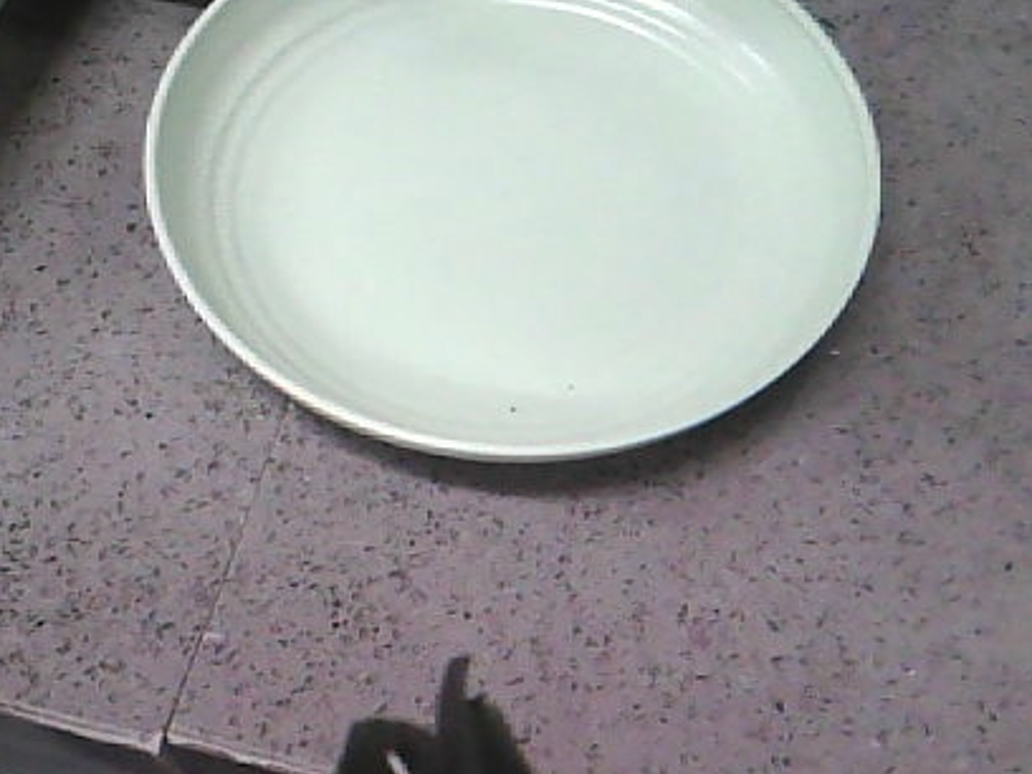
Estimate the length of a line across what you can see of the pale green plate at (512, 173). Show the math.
Physical size ≈ 19.6 cm
Edges: (147, 178), (878, 178)
Size in the image = 878 − 147 = 731 px
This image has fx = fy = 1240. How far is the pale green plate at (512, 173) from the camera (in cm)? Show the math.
Distance from the camera = focal length × physical size ÷ size in the image = 1240 × 19.6 ÷ 731 = 33.2 cm
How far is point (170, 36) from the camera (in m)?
0.400
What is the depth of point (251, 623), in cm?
30.5
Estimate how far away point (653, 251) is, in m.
0.352
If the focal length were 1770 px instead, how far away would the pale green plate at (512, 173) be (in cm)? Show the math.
Distance from the camera = focal length × physical size ÷ size in the image = 1770 × 19.6 ÷ 731 = 47.5 cm
